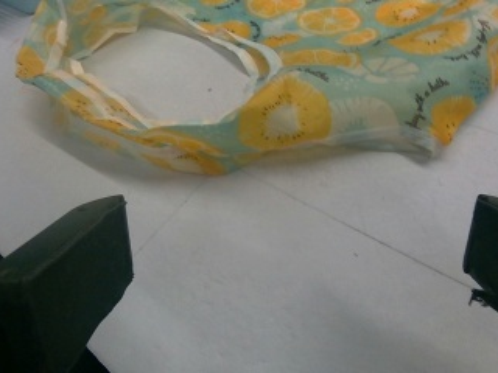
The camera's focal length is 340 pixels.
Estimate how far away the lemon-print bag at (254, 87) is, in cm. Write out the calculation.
Actual size ≈ 25.7 cm
Edges: (39, 87), (495, 87)
Size in pixels = 495 − 39 = 456 px
Distance = focal length × actual size / size in pixels = 340 × 25.7 / 456 = 19.2 cm
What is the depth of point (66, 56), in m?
0.262
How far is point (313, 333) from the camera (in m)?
0.135
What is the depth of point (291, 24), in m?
0.265
